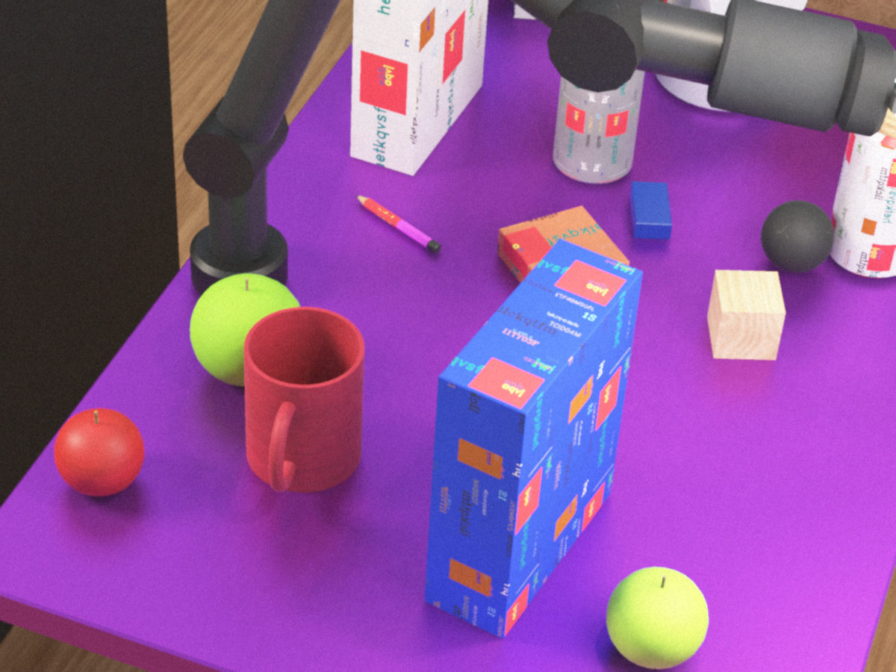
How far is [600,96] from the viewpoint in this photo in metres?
1.65

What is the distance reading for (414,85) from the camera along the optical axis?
164.7 centimetres

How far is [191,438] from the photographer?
57.95 inches

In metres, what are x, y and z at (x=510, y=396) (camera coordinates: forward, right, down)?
(1.223, 0.037, 0.036)

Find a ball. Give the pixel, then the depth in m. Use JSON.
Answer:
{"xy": [797, 237], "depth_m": 1.600}

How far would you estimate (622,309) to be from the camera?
1.31 meters

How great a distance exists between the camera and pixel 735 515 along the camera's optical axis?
144.2 cm

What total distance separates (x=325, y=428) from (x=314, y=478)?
47 mm

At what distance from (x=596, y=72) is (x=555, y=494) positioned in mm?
271

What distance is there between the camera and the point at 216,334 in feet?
4.81

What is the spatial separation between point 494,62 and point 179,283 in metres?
0.40

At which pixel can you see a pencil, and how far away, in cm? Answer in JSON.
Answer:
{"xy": [400, 224], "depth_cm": 164.9}

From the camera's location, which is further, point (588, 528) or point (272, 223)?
point (272, 223)

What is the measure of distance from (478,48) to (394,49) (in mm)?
148

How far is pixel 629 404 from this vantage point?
1519 millimetres

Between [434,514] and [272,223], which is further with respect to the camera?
[272,223]

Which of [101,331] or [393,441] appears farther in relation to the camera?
[101,331]

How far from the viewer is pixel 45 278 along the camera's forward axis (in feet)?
6.96

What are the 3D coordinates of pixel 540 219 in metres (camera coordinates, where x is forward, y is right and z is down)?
(1.632, 0.072, -0.091)
